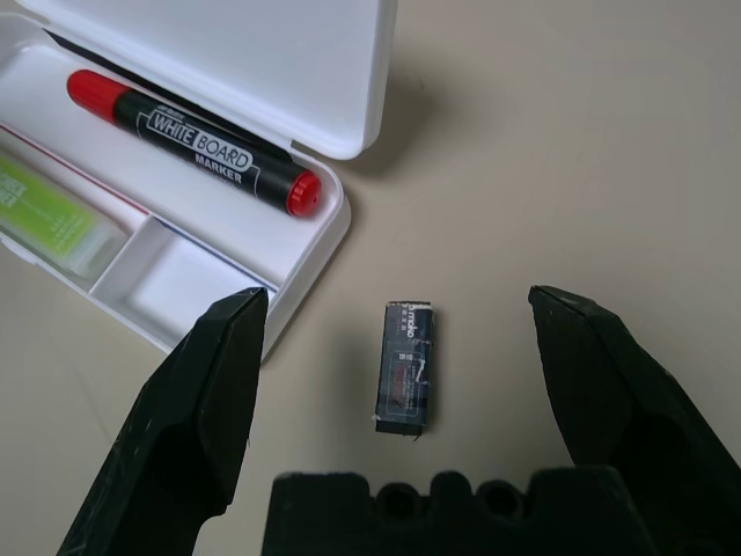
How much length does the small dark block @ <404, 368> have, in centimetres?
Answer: Maybe 4.1 cm.
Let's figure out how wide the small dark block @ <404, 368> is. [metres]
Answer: Something like 0.016 m.
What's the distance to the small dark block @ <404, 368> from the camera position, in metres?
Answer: 0.144 m.
